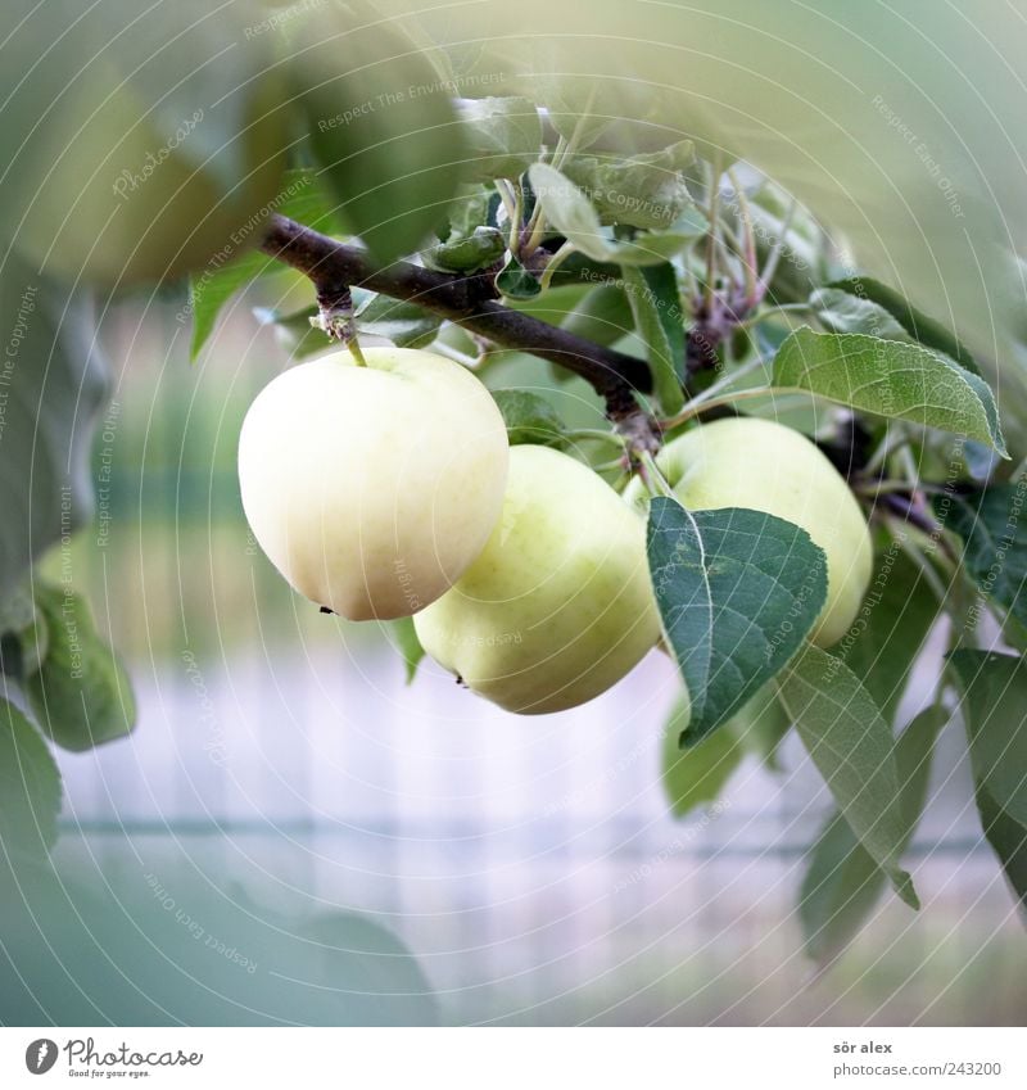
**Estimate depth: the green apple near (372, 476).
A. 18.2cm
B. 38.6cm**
B

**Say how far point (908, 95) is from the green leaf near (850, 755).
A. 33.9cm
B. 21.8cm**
B

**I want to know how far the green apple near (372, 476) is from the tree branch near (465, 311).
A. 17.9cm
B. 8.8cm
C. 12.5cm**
B

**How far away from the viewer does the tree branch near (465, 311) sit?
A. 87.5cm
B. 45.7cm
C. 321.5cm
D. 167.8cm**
B

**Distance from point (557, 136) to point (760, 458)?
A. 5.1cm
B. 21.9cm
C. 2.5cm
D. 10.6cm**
D

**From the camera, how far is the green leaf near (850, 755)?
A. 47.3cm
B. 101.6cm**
A

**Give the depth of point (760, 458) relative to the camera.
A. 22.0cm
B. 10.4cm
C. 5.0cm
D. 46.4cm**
D

